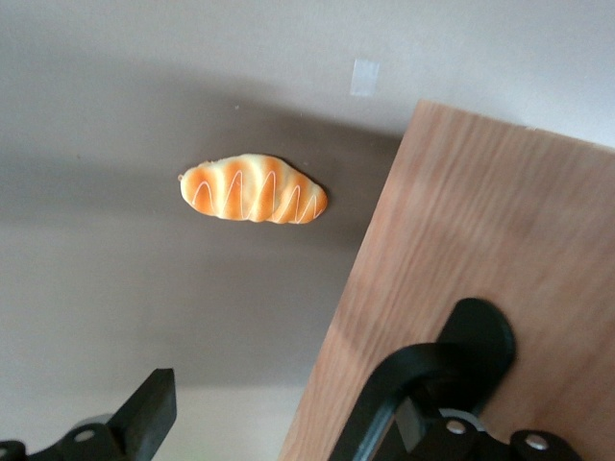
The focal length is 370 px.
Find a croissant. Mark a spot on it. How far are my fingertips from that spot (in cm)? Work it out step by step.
Where the fingertips would meet: at (282, 355), depth: about 16.3 cm
Croissant: at (257, 187), depth: about 32.4 cm
Ahead = object depth - fingertip depth = 32.4 - 16.3 = 16.1 cm
Right of the fingertips: about -3.4 cm
Down from the fingertips: about -9.4 cm
Straight-line distance = sqrt(ahead^2 + right^2 + down^2) = sqrt(16.1^2 + (-3.4)^2 + (-9.4)^2) = 19.0 cm
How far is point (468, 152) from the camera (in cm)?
15.0
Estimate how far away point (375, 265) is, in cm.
19.9
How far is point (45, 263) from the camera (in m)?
0.340
